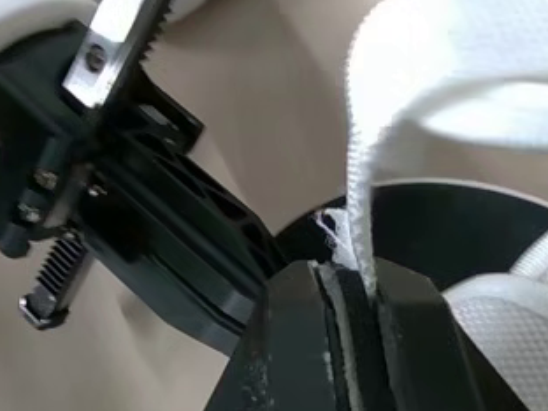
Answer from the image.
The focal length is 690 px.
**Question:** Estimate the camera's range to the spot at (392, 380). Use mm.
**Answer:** 64

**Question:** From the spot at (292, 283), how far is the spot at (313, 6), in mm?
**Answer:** 177

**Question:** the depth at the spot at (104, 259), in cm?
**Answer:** 16.8

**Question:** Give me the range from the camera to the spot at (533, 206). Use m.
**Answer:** 0.141

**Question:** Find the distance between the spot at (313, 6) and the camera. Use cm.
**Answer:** 23.6

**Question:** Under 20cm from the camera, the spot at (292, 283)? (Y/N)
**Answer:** Y.

